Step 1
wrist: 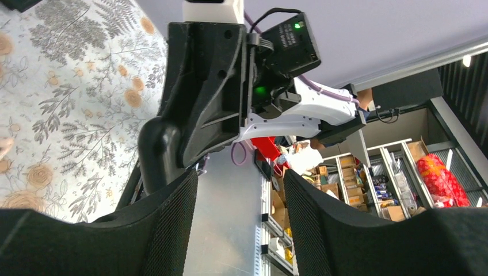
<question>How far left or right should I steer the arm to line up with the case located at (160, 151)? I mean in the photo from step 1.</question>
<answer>5.3 centimeters left</answer>
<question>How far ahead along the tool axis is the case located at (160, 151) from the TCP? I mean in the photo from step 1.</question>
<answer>Approx. 1.6 centimeters</answer>
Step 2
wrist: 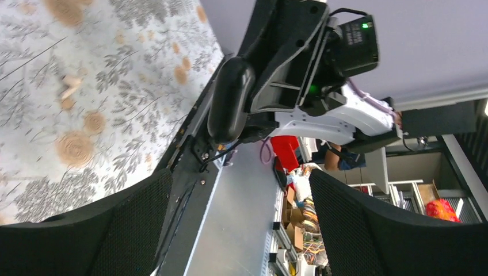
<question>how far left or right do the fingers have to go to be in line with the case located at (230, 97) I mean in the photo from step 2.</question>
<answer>0.8 centimeters left</answer>
